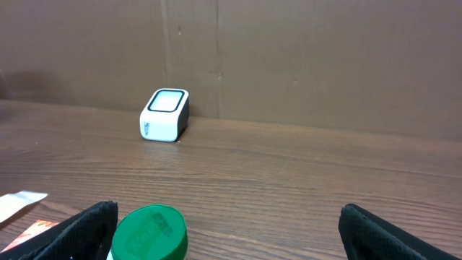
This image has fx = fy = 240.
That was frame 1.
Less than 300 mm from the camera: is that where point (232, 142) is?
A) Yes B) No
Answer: B
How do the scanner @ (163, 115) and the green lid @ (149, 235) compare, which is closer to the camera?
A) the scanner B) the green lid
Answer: B
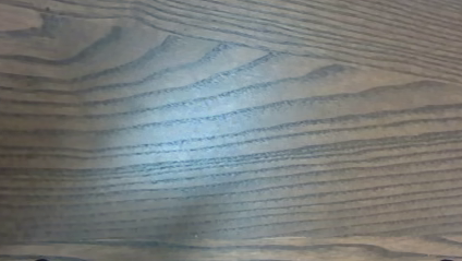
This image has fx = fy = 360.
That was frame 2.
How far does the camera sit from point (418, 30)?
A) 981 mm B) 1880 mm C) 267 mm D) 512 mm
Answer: C
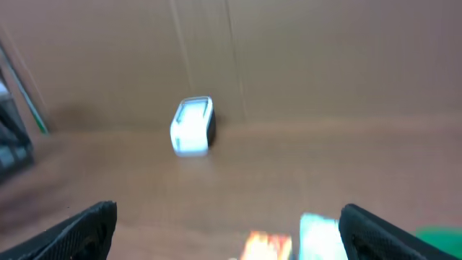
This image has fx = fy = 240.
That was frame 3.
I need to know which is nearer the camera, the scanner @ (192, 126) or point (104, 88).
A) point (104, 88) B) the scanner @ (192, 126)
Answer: B
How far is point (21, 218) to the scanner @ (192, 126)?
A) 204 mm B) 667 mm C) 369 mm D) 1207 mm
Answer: C
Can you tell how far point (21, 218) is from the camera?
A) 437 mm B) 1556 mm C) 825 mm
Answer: A
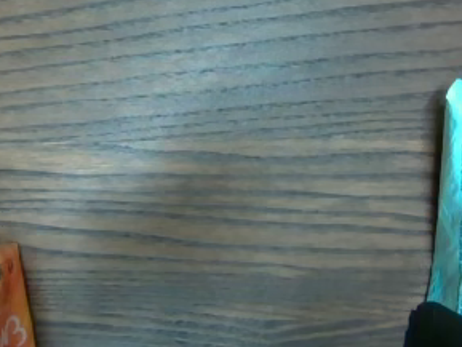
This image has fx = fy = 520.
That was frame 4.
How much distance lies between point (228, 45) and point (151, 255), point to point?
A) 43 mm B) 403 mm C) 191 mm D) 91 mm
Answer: D
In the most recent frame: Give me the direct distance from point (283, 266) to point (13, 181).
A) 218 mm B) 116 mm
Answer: B
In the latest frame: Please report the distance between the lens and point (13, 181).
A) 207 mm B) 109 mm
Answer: A
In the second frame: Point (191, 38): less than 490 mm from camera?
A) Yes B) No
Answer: A
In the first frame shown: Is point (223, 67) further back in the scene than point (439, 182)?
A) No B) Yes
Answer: B
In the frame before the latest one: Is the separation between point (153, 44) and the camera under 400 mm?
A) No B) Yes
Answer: A
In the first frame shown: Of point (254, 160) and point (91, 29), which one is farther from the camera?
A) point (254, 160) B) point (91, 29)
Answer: B
